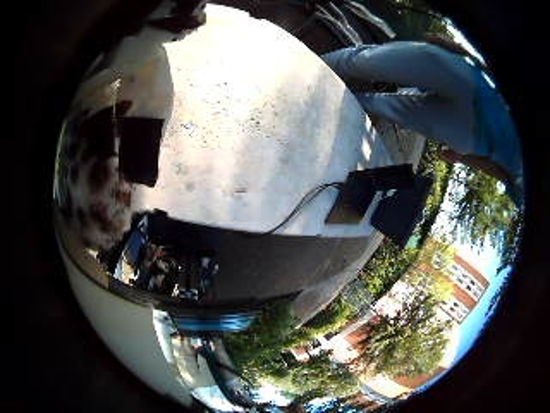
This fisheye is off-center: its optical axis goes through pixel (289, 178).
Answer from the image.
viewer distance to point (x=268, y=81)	0.25 m
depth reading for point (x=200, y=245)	0.48 m
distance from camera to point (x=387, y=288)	2.80 m
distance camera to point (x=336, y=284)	2.73 m
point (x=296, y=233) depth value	0.50 m
